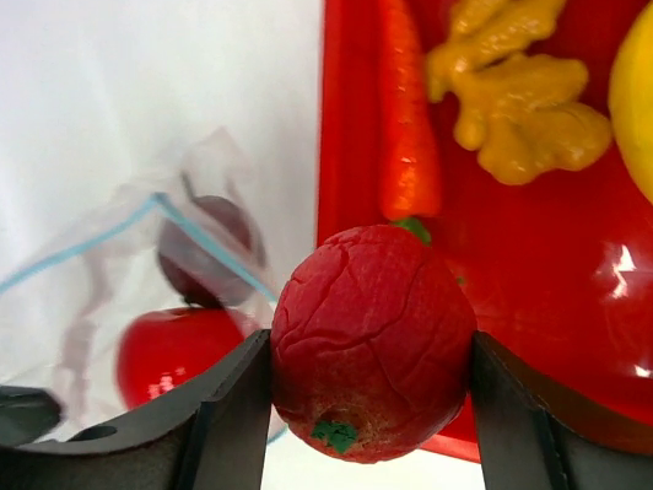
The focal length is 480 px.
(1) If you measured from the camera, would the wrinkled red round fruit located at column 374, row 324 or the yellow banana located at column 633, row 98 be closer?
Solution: The wrinkled red round fruit
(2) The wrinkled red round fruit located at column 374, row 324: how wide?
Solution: 5.3 cm
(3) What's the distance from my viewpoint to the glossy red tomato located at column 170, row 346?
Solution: 23.9 cm
